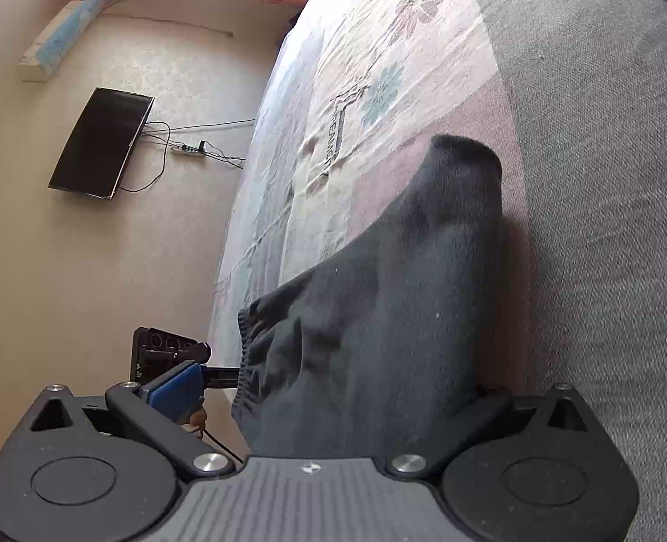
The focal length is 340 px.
> what is distance of the point at (460, 157) to the camera
(Unit: centimeters) Leave out the unit.
11
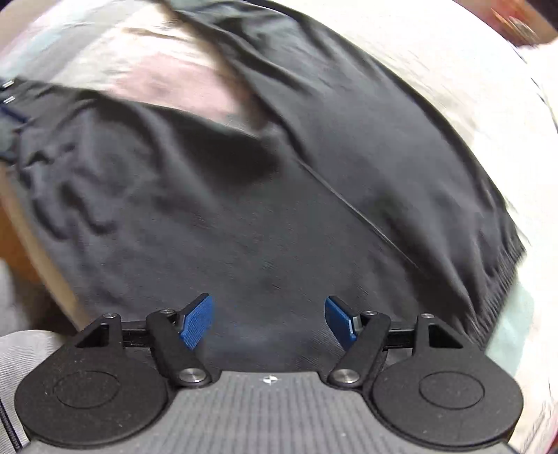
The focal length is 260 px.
> what is distance of the point at (301, 182) to the camera
(Unit: centimeters) Leave out the unit.
20
